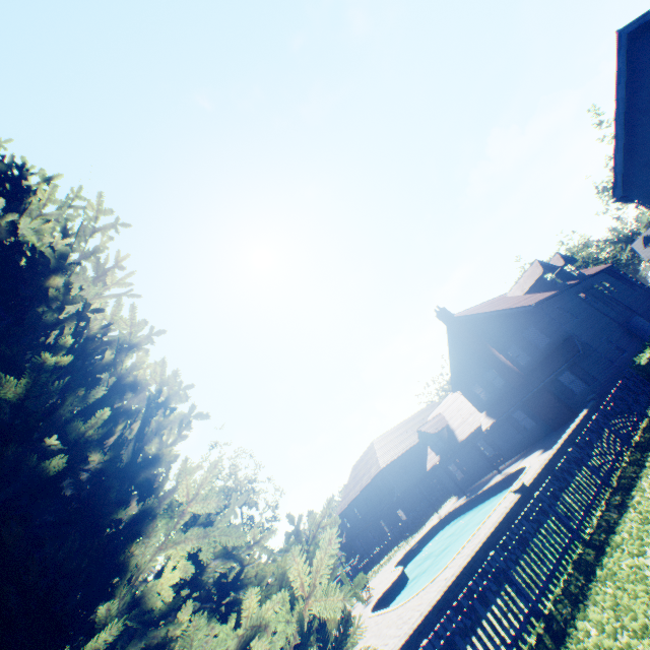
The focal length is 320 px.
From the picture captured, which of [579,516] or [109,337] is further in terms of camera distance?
[579,516]

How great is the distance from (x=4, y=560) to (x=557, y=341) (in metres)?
27.3

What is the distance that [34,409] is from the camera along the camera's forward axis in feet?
8.32

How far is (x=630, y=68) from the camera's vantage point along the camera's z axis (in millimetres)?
14438

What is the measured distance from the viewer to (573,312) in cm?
2427

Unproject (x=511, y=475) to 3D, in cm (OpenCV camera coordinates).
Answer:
(1271, 1029, 2217)

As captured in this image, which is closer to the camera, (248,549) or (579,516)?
(248,549)

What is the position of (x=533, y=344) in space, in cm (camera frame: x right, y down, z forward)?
(1522, 144, 2370)

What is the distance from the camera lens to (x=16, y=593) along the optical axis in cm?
192

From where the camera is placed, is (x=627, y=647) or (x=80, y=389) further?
(x=627, y=647)

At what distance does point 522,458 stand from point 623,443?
14.8 metres

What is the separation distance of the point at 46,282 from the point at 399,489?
43820 millimetres

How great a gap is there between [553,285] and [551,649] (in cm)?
2834

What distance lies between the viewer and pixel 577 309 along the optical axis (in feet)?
81.5

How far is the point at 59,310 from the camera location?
11.2 feet

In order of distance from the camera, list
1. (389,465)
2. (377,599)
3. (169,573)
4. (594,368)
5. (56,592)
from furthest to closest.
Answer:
1. (389,465)
2. (594,368)
3. (377,599)
4. (169,573)
5. (56,592)

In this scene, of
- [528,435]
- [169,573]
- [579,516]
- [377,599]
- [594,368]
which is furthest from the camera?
[528,435]

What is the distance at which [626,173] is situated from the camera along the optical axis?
50.3 feet

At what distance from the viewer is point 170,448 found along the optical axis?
3650mm

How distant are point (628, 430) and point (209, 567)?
1436cm

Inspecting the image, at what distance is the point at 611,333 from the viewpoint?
77.0 feet

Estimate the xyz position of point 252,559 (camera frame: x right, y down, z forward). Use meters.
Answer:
(-0.65, 2.10, 2.91)

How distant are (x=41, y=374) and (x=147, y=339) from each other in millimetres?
1723
